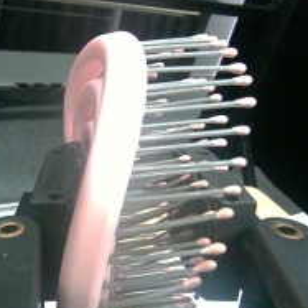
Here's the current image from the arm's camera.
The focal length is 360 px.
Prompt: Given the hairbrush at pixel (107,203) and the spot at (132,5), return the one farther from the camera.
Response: The spot at (132,5).

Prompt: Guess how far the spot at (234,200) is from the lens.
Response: Approx. 84 millimetres.

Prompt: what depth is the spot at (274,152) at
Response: Approx. 1506 millimetres.

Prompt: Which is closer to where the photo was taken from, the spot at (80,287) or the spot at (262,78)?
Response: The spot at (80,287).

